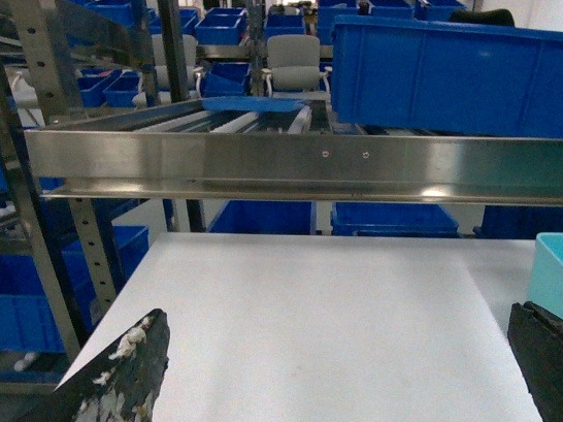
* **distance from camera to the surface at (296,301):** 531 millimeters
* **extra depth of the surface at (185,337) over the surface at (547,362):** 392 millimeters
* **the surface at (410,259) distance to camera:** 612 millimeters
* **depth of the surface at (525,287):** 537 millimeters
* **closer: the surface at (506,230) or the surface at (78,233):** the surface at (78,233)
